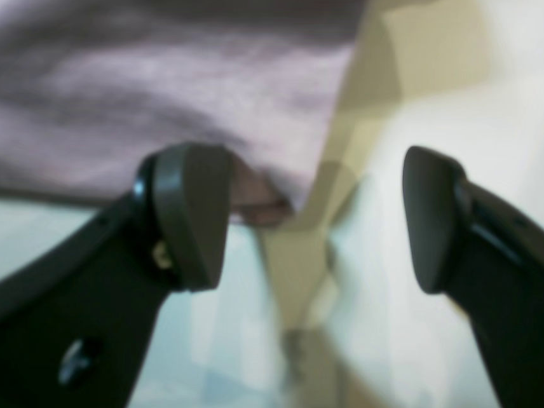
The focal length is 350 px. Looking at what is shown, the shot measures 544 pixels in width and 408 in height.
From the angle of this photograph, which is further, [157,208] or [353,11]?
[353,11]

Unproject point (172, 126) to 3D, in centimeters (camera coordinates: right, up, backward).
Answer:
(-3.7, 3.0, -13.9)

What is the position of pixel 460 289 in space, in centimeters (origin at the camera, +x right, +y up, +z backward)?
(4.5, -2.0, -7.8)

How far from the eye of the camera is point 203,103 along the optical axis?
0.449 feet

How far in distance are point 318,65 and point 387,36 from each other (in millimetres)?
28

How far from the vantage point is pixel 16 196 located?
0.154m

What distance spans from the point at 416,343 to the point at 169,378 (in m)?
0.102

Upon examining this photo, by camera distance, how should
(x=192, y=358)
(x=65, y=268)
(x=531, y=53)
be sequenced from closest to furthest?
(x=65, y=268)
(x=531, y=53)
(x=192, y=358)

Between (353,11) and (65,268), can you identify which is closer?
(65,268)

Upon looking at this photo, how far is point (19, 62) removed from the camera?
147mm

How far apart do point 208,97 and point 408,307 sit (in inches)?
4.45

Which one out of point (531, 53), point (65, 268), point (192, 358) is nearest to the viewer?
point (65, 268)

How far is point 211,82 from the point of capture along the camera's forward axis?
0.450 feet

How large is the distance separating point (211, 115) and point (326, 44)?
51mm

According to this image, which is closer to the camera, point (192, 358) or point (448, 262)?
point (448, 262)

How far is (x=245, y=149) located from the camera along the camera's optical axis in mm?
132

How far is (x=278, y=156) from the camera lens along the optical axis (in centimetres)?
13.0

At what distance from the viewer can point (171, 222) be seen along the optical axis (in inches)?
3.13

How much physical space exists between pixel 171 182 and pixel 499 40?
12.4 cm

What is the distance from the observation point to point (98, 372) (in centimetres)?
7.1

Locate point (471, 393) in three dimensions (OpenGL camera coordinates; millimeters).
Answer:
(80, -76, -132)

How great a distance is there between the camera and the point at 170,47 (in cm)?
14.0

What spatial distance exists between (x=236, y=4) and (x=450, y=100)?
0.289ft
